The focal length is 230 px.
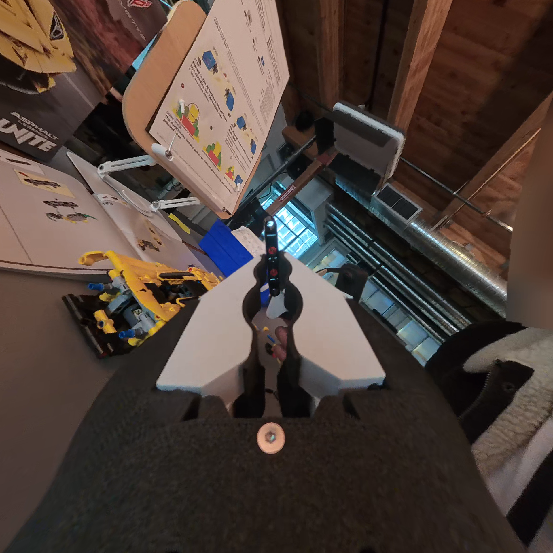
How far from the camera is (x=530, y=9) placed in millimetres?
1709

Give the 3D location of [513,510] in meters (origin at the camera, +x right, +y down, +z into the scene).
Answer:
(0.194, 0.191, 0.190)

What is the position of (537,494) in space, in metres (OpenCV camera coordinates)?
(0.203, 0.169, 0.180)

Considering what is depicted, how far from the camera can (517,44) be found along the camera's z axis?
1.89 metres

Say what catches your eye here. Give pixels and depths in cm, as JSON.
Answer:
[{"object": "wooden board", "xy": [149, 90], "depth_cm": 34.0}, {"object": "printed sheet", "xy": [221, 98], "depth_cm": 45.6}, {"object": "silver duct", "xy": [454, 257], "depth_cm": 329.8}]

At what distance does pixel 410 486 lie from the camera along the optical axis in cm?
4.3

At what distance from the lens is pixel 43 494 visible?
101 millimetres

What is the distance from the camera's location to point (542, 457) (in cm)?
20.3

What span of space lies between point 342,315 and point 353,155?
1.01 metres

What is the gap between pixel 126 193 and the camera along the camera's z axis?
1.613 ft

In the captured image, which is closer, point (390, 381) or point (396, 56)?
point (390, 381)

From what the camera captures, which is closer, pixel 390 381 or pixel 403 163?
pixel 390 381

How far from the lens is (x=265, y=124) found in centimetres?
61.7

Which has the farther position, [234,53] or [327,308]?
[234,53]

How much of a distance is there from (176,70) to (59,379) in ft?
1.46

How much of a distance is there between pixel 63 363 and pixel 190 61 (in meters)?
0.46

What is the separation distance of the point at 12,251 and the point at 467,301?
6.19m

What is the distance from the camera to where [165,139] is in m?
0.38
